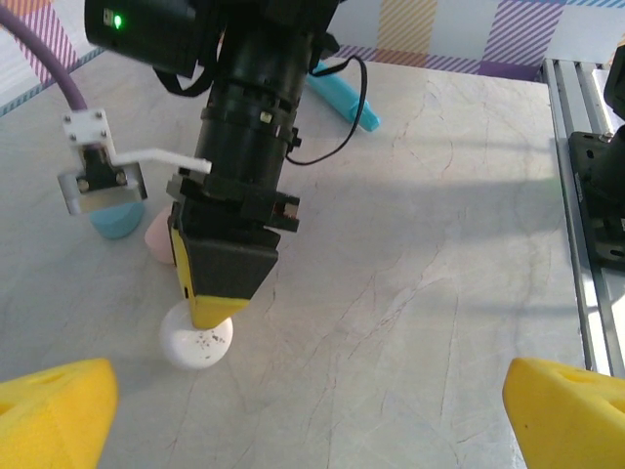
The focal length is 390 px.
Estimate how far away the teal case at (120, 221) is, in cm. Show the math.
Real size ≈ 4.2 cm
Edge pixels: (95, 228), (141, 216)
Apparent size = √((141 - 95)² + (228 - 216)²) = 48 px
Distance from the camera = focal length × real size / apparent size = 390 × 4.2 / 48 = 34.1 cm
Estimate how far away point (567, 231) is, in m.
0.356
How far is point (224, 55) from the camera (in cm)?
22.5
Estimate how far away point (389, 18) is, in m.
0.623
